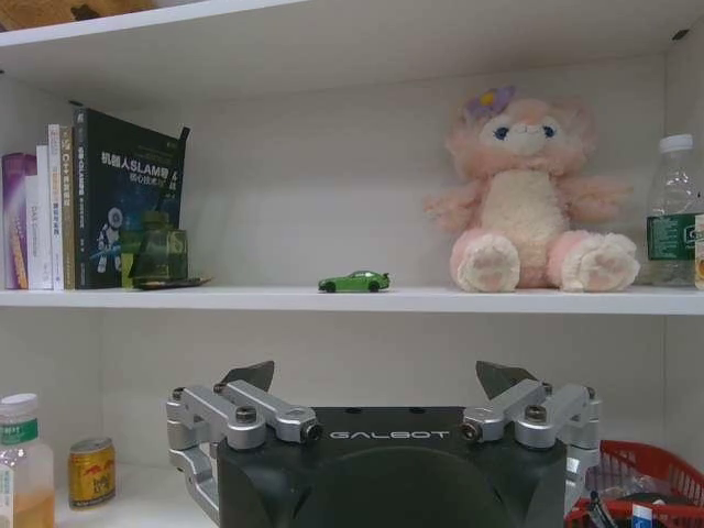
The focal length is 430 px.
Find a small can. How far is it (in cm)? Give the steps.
Position in the image: (89, 471)
Endpoints: (92, 439), (92, 505)
Span in pixels = 505 - 439 = 66 px
Actual span: about 9.7 cm
Depth = focal length * actual span / span in pixels = 430 * 9.7 / 66 = 63.2 cm
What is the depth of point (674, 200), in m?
0.498
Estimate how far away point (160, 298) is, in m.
0.522
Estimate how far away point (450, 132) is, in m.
0.611
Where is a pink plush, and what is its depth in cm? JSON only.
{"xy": [529, 198], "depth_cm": 52.4}
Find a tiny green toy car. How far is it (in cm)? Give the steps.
Position in the image: (354, 282)
Endpoints: (319, 282), (389, 282)
Span in pixels = 389 - 319 = 70 px
Actual span: about 8.0 cm
Depth = focal length * actual span / span in pixels = 430 * 8.0 / 70 = 49.1 cm
